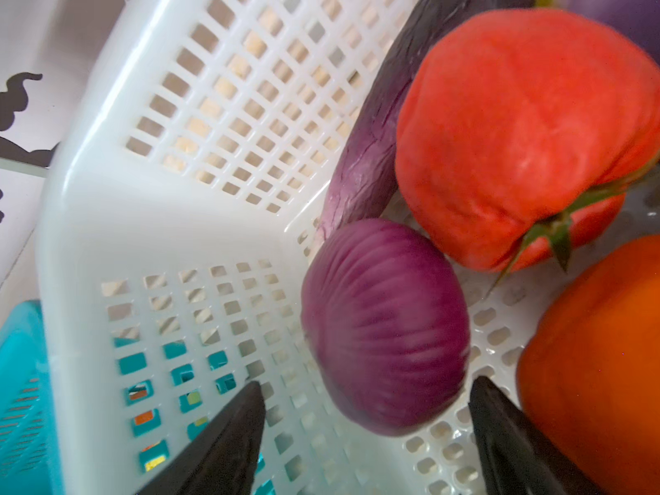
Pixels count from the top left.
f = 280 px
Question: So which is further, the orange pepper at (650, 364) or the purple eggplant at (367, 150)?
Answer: The purple eggplant is the farther one.

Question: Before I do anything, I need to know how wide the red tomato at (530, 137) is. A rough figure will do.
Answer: My estimate is 0.07 m.

